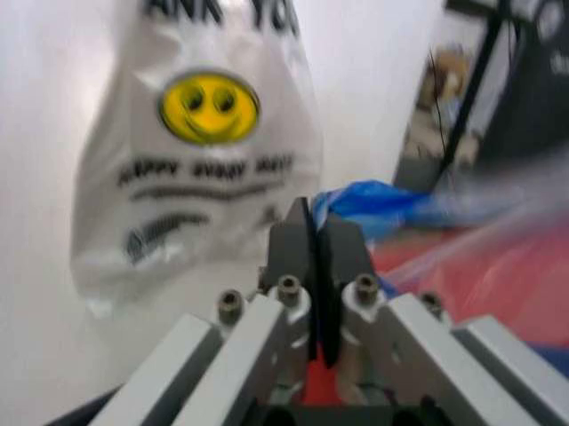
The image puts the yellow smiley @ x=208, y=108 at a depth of 33 centimeters.
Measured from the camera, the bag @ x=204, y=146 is 34 centimeters away.
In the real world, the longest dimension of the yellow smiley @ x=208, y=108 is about 11 centimeters.
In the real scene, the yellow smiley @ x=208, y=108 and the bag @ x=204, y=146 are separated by 3 centimeters, point to point.
